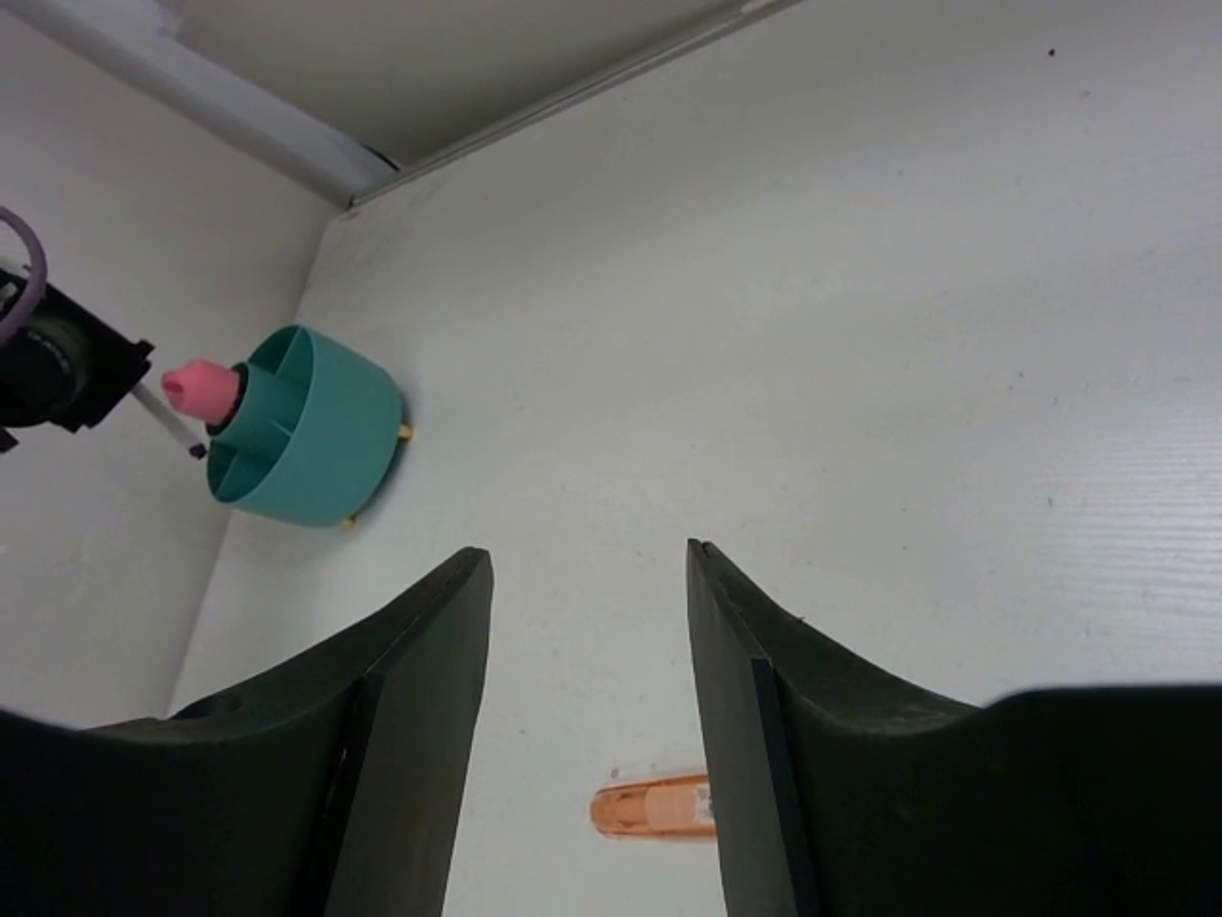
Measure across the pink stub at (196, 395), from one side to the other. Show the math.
Physical size ~ 4.0 cm
Edge pixels: (190, 415), (209, 361)
Size in the image = sqrt((209 - 190)**2 + (415 - 361)**2) = 57 px
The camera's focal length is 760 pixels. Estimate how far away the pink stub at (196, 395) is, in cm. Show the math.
Depth = focal length * physical size / size in the image = 760 * 4.0 / 57 = 53.3 cm
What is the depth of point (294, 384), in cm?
56.5
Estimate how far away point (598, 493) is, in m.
0.454
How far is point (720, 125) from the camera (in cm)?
49.8
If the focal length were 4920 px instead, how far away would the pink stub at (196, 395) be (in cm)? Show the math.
Depth = focal length * physical size / size in the image = 4920 * 4.0 / 57 = 345.3 cm
